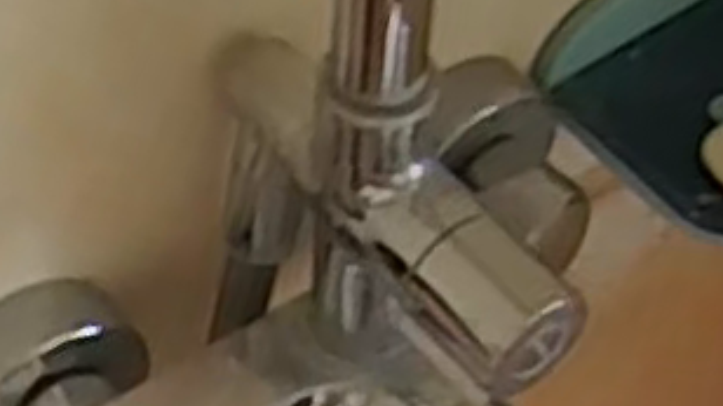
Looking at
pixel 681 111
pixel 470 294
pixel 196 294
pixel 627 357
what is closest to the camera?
pixel 470 294

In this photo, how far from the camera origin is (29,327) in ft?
1.40

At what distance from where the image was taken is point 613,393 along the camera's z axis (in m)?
0.77

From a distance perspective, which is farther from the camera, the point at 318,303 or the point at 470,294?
the point at 318,303

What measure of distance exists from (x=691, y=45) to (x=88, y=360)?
0.23 m

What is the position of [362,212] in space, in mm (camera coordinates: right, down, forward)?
(0, 2, 373)

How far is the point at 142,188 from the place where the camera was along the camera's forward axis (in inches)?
16.93

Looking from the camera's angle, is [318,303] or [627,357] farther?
[627,357]

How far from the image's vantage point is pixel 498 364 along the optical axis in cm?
35.6

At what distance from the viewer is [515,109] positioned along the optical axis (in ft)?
1.61

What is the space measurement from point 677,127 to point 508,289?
0.18 metres

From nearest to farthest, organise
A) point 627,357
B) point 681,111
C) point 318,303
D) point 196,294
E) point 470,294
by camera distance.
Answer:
point 470,294
point 318,303
point 196,294
point 681,111
point 627,357

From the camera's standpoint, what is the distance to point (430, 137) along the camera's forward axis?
47.6 cm

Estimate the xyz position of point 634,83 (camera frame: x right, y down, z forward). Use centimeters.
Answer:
(8.7, -3.8, 52.1)

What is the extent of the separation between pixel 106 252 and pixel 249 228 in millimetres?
41

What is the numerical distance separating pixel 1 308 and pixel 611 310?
1.142 feet

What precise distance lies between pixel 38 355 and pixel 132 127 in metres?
0.07

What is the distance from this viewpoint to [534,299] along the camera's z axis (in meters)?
0.36

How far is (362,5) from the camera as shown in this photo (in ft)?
1.14

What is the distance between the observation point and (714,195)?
50.7 cm

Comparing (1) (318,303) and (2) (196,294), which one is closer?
(1) (318,303)

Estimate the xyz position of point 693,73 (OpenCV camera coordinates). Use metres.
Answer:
(0.107, -0.042, 0.529)
